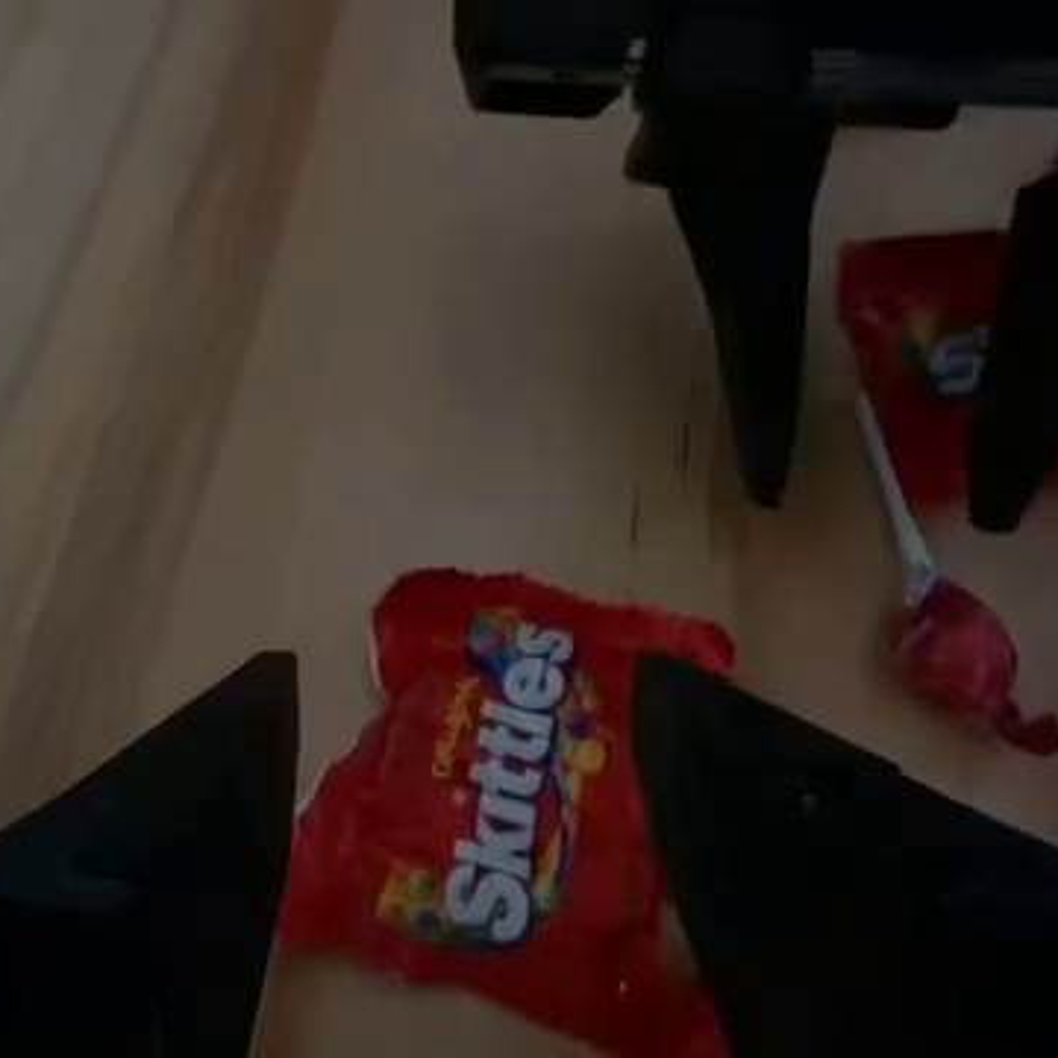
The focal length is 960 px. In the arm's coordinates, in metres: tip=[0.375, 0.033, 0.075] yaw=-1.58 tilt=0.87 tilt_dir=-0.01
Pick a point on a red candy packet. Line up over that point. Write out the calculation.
Red candy packet: pixel (474, 880)
Going straight down, the gripper lands at: (451, 830)
Gap right in the picture ~ 0.004 m
Gap up in the picture ~ -0.008 m
Picture right, in the arm's axes = (cos(yaw), sin(yaw)) = (cos(-1.58), sin(-1.58)) = (-0.009, -1.000)
Picture up, in the arm's axes = (-sin(yaw), cos(yaw)) = (1.000, -0.009)
Move = gap right * picture right + gap up * picture up = 0.004 * (-0.009, -1.000) + (-0.008) * (1.000, -0.009) = (-0.008, -0.004) m
Target = tip + move = (0.375, 0.033) + (-0.008, -0.004) = (0.367, 0.029) m
Length of the move = sqrt((-0.008)**2 + (-0.004)**2) = 0.009 m
Lined up to begin with (within 0.02 m)? 0.009 < 0.02, so yes
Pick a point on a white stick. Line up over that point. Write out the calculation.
White stick: pixel (909, 545)
Going straight down, the gripper lands at: (451, 830)
Gap right in the picture ~ 0.099 m
Gap up in the picture ~ 0.060 m
Picture right, in the arm's axes = (cos(yaw), sin(yaw)) = (cos(-1.58), sin(-1.58)) = (-0.009, -1.000)
Picture up, in the arm's axes = (-sin(yaw), cos(yaw)) = (1.000, -0.009)
Move = gap right * picture right + gap up * picture up = 0.099 * (-0.009, -1.000) + 0.060 * (1.000, -0.009) = (0.059, -0.100) m
Target = tip + move = (0.375, 0.033) + (0.059, -0.100) = (0.434, -0.067) m
Length of the move = sqrt(0.059**2 + (-0.100)**2) = 0.116 m
Lined up to begin with (within 0.02 m)? 0.116 >= 0.02, so no
